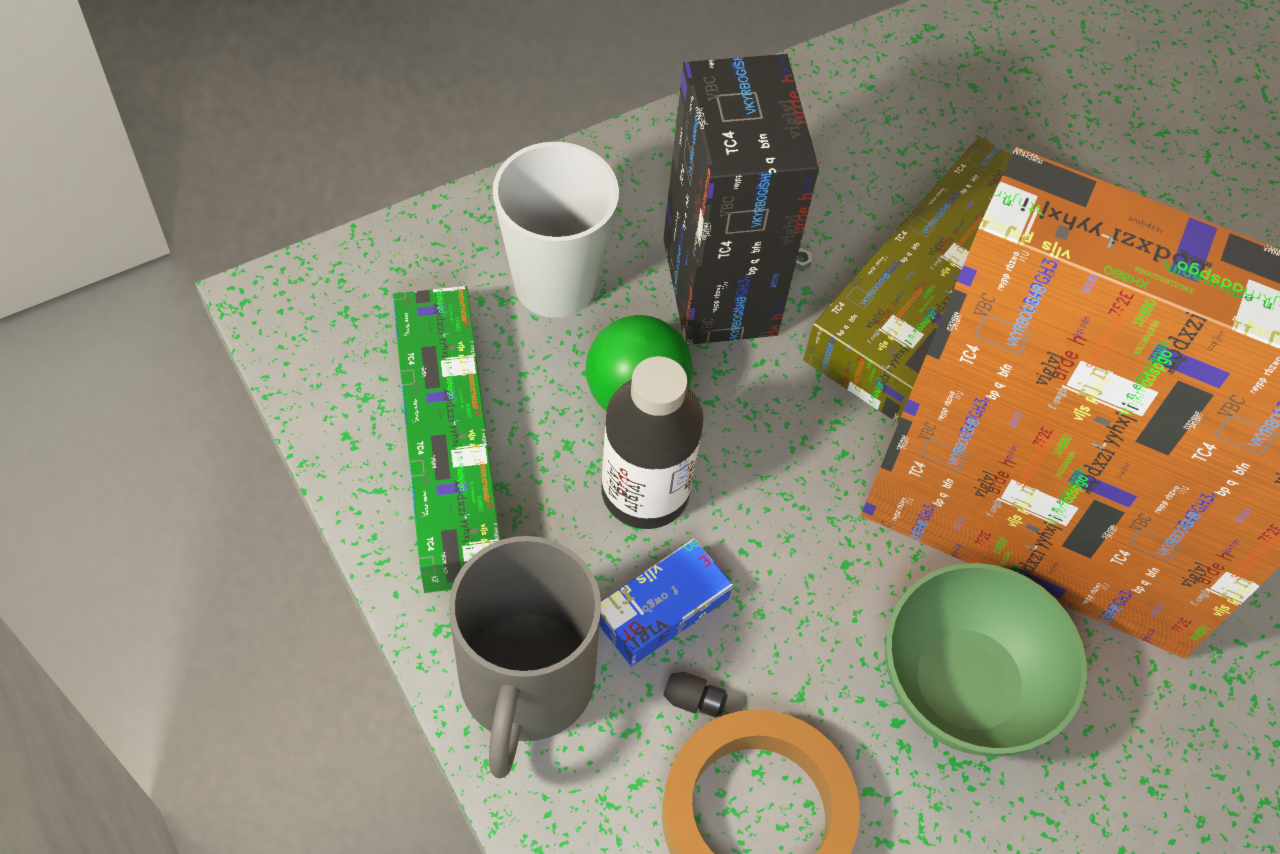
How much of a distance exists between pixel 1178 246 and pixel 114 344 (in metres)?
1.648

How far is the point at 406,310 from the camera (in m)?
0.926

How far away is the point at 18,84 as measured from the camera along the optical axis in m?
1.723

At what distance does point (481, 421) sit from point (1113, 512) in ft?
1.197

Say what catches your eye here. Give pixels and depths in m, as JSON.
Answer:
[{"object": "mug", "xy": [524, 629], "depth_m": 0.862}, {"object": "box", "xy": [663, 602], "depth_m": 0.856}]

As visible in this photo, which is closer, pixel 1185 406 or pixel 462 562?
pixel 1185 406

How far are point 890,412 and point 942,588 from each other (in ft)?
0.435

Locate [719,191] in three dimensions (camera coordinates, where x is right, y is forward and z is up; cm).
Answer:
(4.5, 83.5, 13.3)

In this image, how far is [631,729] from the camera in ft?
2.757

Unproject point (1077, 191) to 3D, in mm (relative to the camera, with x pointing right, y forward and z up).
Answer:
(200, 677, 108)

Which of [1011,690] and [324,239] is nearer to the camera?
[1011,690]

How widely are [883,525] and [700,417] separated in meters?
0.153

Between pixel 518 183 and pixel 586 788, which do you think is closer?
pixel 586 788

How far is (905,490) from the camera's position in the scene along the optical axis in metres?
0.868

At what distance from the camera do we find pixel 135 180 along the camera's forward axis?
76.34 inches

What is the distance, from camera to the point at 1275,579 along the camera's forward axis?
91.0 centimetres

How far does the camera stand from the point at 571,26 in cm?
234.7

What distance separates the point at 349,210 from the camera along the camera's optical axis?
2143 millimetres
